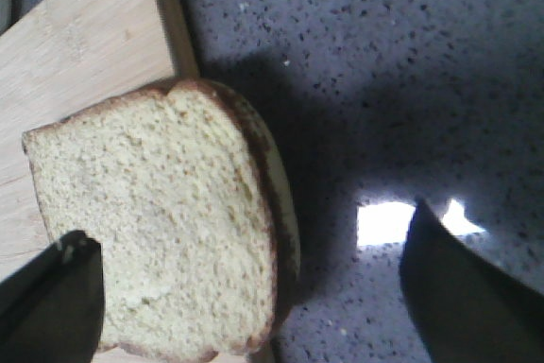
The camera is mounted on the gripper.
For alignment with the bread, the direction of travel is left.
